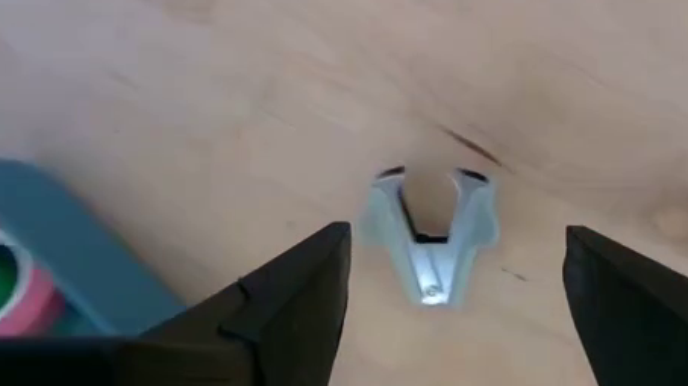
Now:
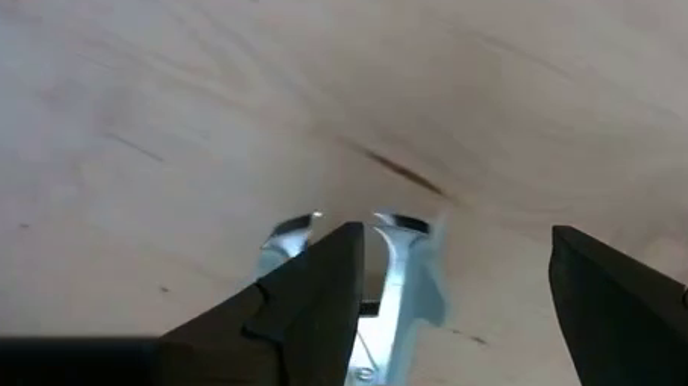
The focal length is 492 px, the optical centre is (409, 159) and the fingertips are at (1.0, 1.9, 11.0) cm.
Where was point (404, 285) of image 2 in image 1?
[467, 222]
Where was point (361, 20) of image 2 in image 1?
[449, 36]
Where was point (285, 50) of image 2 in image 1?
[395, 56]
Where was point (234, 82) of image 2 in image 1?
[355, 77]
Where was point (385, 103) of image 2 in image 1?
[462, 94]
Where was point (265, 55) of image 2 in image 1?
[379, 58]
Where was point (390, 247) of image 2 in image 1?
[458, 191]
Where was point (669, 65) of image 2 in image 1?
[679, 76]
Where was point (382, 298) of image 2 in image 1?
[451, 230]
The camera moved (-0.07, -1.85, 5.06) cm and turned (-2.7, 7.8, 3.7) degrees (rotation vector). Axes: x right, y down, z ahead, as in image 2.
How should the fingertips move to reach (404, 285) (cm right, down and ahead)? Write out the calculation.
Same point in image 1: (467, 222)
Lens distortion: small
With the camera's turn undone = (467, 222) rotated by (2.7, -7.8, -3.7) degrees = (403, 197)
Disparity in y = 197 − 285 = -88 px
Pixels from centre = 197 − 159 = 38 px
Depth = (focal length × move down − pixels from centre × move ahead) / disparity = (492 × (-1.85) − 38 × 5.06) / (-88) = (-910.2 − 192.28) / (-88) = -1102.48 / (-88) = 12.5 cm
Right of the camera = (x − centre x) × depth / focal length = (404 − 409) × 12.5 / 492 = -0.1 cm
Down from the camera = (y − centre y) × depth / focal length = (285 − 159) × 12.5 / 492 = 3.2 cm
From the fingertips = (right, down, depth) − fingertips = (-0.1, 3.2, 12.5) − (1.0, 1.9, 11.0) = (-1.1, 1.3, 1.5) cm
If I closed now, would that point be between the fingertips? maybe
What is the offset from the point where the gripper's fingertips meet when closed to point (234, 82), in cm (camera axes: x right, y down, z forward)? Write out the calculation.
Same point in image 1: (355, 77)
Lens distortion: small
With the camera's turn undone = (355, 77) rotated by (2.7, -7.8, -3.7) degrees = (279, 57)
Disparity in x = 279 − 234 = 45 px
Pixels from centre = 279 − 409 = -130 px
Depth = (focal length × move right − pixels from centre × move ahead) / disparity = (492 × (-0.07) − (-130) × 5.06) / 45 = (-34.44 − (-657.8)) / 45 = 623.36 / 45 = 13.9 cm
Right of the camera = (x − centre x) × depth / focal length = (234 − 409) × 13.9 / 492 = -4.9 cm
Down from the camera = (y − centre y) × depth / focal length = (82 − 159) × 13.9 / 492 = -2.2 cm
From the fingertips = (right, down, depth) − fingertips = (-4.9, -2.2, 13.9) − (1.0, 1.9, 11.0) = (-5.9, -4.1, 2.9) cm
If I closed now, would that point be between the fingertips? no
